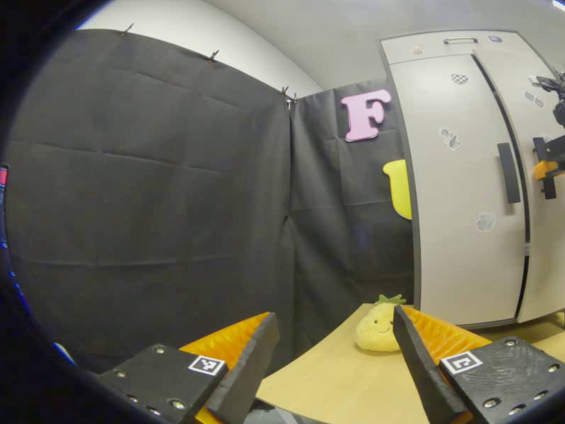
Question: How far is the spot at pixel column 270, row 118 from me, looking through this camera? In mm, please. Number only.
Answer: 1202

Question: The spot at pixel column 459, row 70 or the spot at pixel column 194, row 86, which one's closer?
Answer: spot at pixel column 459, row 70

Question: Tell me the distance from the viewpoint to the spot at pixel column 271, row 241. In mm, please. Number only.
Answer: 1093

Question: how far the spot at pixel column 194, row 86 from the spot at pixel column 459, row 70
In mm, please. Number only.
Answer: 1013

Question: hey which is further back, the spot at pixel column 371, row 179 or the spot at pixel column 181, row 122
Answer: spot at pixel column 371, row 179

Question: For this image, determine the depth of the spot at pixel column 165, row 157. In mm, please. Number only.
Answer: 746

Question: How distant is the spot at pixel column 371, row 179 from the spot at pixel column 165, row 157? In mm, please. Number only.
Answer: 909

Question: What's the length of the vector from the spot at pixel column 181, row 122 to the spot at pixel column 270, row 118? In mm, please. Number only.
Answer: 574

